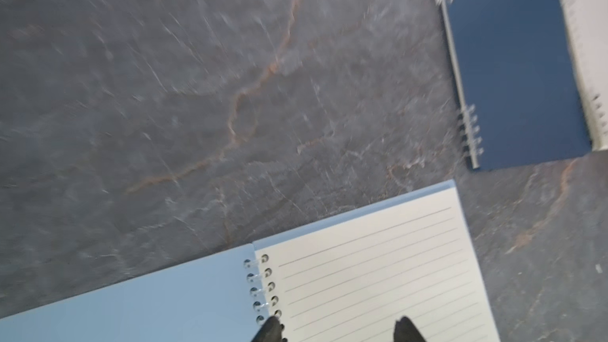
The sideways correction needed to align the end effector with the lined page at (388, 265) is 4.0 centimetres to the right.
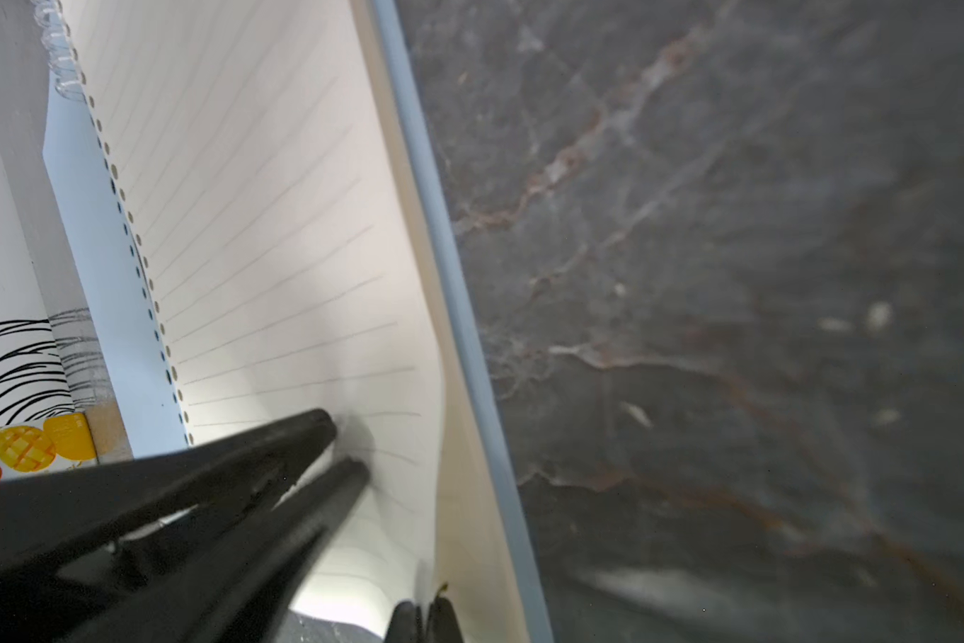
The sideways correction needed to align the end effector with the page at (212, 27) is 5.0 centimetres to the left.
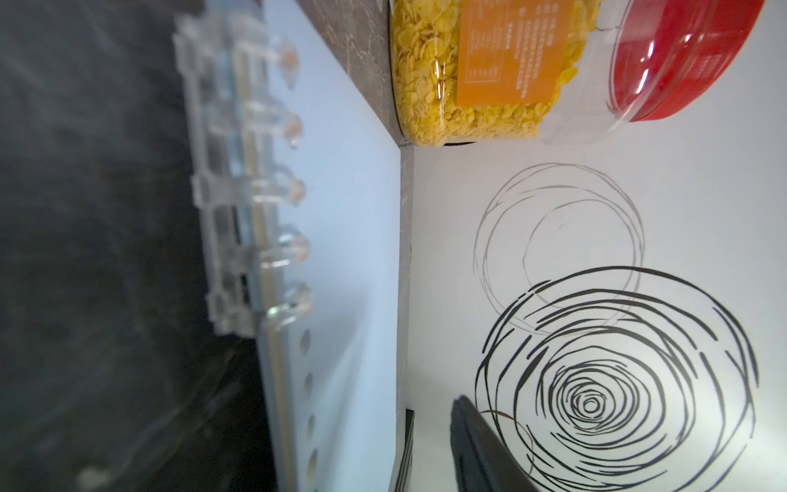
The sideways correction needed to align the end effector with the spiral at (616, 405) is 29.2 centimetres to the right.
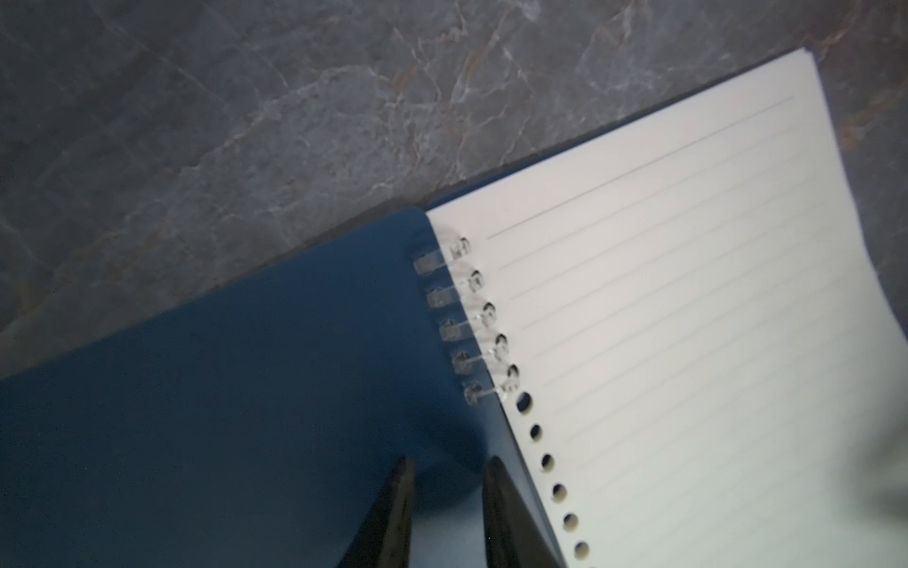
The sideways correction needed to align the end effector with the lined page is 8.7 centimetres to the right.
